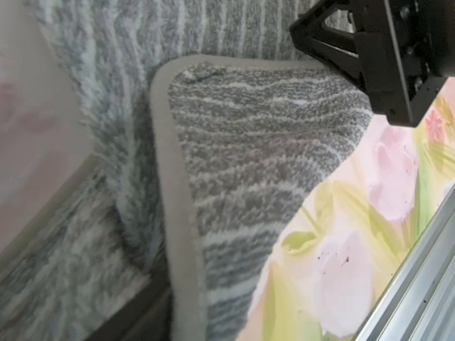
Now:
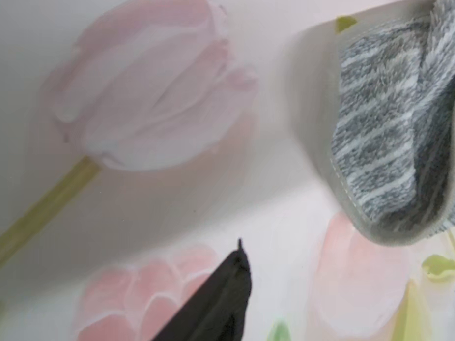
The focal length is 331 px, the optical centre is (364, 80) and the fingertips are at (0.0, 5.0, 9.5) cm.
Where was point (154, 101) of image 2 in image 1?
out of view
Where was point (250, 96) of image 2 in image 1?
[53, 134]
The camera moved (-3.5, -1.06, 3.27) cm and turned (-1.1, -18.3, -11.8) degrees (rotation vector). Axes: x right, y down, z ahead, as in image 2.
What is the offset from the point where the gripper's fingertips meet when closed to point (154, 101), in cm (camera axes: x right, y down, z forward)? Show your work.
Same point in image 1: out of view, so can't triangulate
Estimated depth ≈ 13.6 cm
Right of the camera = (x - centre x) · depth / focal length = (154 - 364) · 13.6 / 331 = -8.6 cm
Down from the camera = (y - centre y) · depth / focal length = (101 - 80) · 13.6 / 331 = 0.9 cm
From the fingertips = (right, down, depth) - fingertips = (-8.6, 0.9, 13.6) - (0.0, 5.0, 9.5) = (-8.6, -4.1, 4.1) cm
If I closed now, would that point be between the fingertips? no
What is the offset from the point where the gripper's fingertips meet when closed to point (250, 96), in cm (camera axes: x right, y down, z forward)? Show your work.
Same point in image 1: (53, 134)
Lens distortion: small
Corrected for the turn = (53, 134) rotated by (1.1, 18.3, 11.8) degrees = (207, 75)
Parallax in x = 207 - 250 = -43 px
Pixels from centre = 207 - 364 = -157 px
Depth = (focal length · move right - pixels from centre · move ahead) / parallax = (331 · (-3.5) - (-157) · 3.27) / (-43) = (-1158.5 - (-513.39)) / (-43) = -645.11 / (-43) = 15.0 cm
Right of the camera = (x - centre x) · depth / focal length = (250 - 364) · 15.0 / 331 = -5.2 cm
Down from the camera = (y - centre y) · depth / focal length = (96 - 80) · 15.0 / 331 = 0.7 cm
From the fingertips = (right, down, depth) - fingertips = (-5.2, 0.7, 15.0) - (0.0, 5.0, 9.5) = (-5.2, -4.3, 5.5) cm
If I closed now, would that point be between the fingertips? no
